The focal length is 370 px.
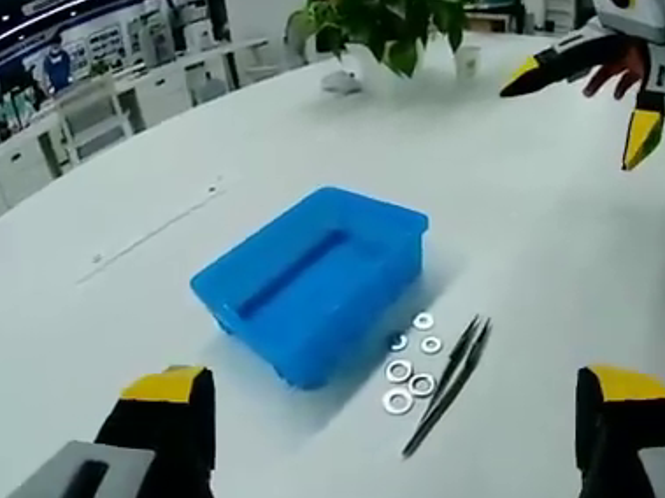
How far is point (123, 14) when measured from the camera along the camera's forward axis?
12.657ft

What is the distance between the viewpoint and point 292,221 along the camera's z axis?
33.9 cm

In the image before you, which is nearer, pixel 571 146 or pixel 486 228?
pixel 486 228

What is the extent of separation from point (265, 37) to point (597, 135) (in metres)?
3.42

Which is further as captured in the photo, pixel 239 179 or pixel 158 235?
pixel 239 179

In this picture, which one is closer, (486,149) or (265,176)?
(486,149)

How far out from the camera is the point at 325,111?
0.73 m

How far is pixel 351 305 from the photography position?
25.1 centimetres

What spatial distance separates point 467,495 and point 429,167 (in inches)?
15.50

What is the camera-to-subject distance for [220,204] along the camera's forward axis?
0.48 meters

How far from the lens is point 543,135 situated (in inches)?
19.22

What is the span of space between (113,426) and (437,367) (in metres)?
0.21

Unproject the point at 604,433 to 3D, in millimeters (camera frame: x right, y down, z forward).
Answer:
(61, 47, 63)

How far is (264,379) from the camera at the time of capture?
0.859 ft

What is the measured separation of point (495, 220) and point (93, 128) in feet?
8.26

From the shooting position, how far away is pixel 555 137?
0.48 meters

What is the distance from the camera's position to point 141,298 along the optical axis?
1.175ft

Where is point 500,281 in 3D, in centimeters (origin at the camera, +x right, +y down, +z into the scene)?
(14.0, 3.0, 28.9)

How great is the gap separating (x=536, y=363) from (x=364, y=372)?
121mm

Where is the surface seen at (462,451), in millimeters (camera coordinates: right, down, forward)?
(72, 125, 190)

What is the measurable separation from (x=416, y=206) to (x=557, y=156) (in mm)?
230

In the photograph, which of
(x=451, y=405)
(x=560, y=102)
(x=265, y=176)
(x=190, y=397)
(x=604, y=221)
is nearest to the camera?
(x=190, y=397)

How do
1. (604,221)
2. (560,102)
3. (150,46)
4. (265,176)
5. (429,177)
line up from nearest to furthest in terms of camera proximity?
(604,221) → (429,177) → (265,176) → (560,102) → (150,46)
